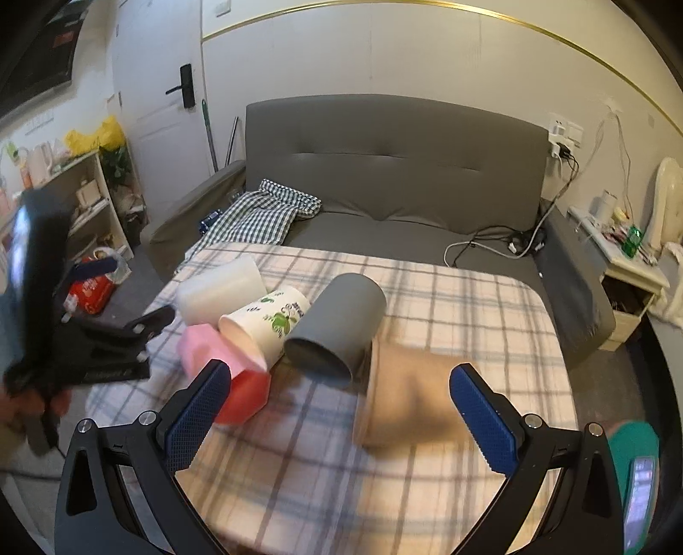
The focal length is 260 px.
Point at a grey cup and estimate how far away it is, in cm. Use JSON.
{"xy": [337, 325], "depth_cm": 21.8}
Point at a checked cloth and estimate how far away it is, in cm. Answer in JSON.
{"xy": [265, 214], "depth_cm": 80.6}
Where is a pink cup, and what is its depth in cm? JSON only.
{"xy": [205, 349], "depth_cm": 20.8}
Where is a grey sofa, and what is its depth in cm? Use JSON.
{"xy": [384, 179], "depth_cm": 84.6}
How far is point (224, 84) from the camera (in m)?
0.845
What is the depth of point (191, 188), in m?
1.291
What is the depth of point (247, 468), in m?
0.177
